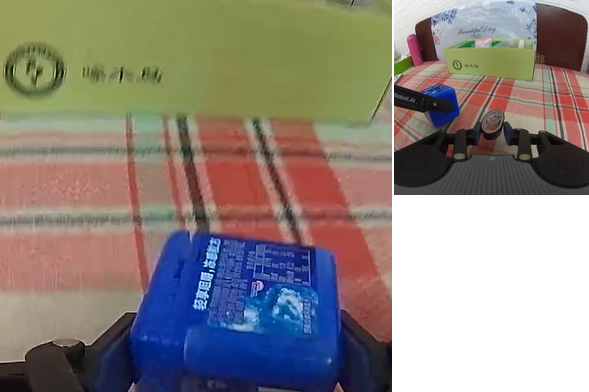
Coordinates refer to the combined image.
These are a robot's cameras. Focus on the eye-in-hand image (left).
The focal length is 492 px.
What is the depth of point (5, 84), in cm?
25.5
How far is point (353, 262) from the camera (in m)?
0.26
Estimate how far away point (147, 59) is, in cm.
26.7
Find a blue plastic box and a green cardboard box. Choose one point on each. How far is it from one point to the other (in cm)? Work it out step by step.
Blue plastic box: at (241, 336), depth ~ 11.9 cm
Green cardboard box: at (177, 64), depth ~ 27.5 cm
Offset in the image plane ~ 11.8 cm
Depth offset = 27.5 - 11.9 = 15.6 cm
Straight-line distance = sqrt(offset in the image plane**2 + depth offset**2) = sqrt(11.8**2 + 15.6**2) = 19.6 cm
